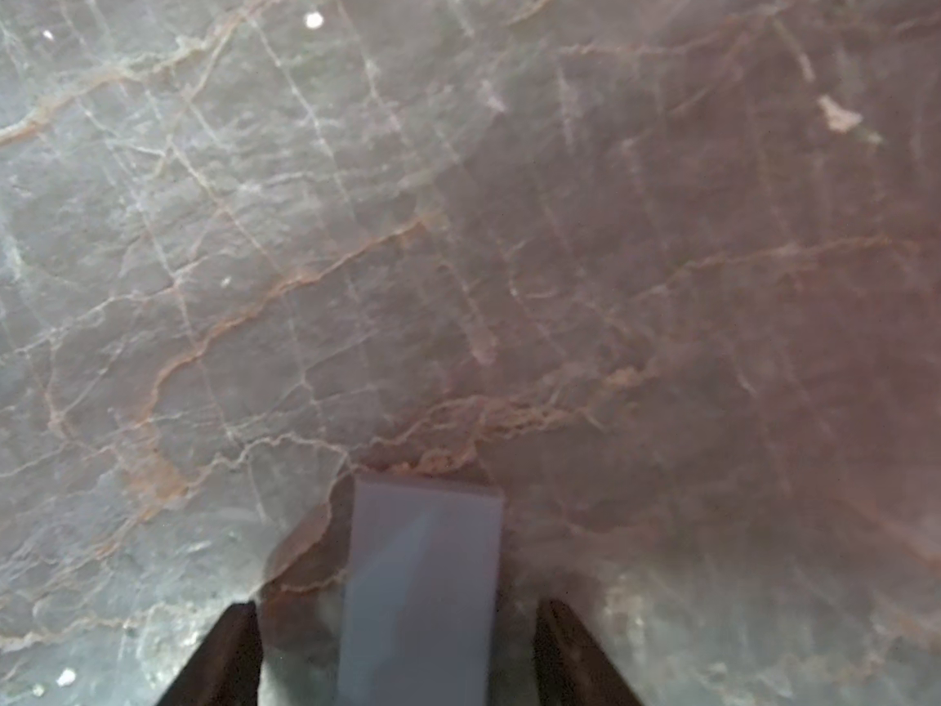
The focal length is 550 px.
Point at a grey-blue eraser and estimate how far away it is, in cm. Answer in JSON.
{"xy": [424, 525], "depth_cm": 9.1}
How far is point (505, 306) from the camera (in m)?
0.100
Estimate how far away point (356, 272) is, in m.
0.103
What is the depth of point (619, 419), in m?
0.098
